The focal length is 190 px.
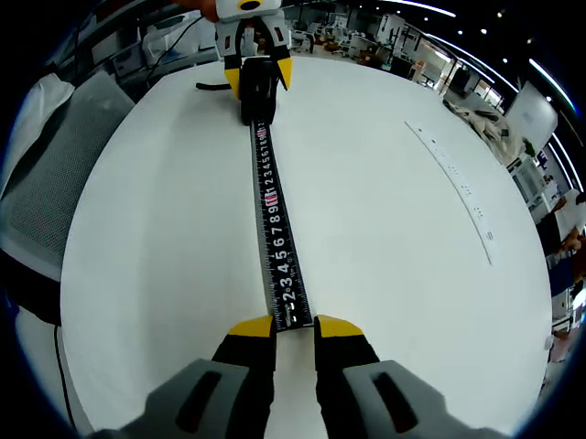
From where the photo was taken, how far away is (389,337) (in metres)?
0.127

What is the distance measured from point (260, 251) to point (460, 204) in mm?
284

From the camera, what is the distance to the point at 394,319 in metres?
0.134

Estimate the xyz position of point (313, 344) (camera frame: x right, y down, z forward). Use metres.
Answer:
(0.012, 0.085, 0.121)

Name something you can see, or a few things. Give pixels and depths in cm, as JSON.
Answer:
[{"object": "case", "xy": [257, 91], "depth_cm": 18.4}, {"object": "blade", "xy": [275, 228], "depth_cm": 14.8}]

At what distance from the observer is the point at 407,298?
0.471ft

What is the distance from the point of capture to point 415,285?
0.150m

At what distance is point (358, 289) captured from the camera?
14.4 cm

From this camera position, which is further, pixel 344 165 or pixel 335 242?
pixel 344 165

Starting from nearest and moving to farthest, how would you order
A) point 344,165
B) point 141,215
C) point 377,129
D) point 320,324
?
point 320,324 → point 141,215 → point 344,165 → point 377,129

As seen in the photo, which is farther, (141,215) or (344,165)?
(344,165)

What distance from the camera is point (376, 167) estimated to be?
0.702 ft

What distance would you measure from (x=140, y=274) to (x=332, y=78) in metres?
0.520

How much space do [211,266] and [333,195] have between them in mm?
129

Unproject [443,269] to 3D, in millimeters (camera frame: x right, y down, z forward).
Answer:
(157, 46, 160)

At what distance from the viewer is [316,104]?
0.898 ft

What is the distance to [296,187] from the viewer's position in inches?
7.26

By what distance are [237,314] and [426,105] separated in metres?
0.683
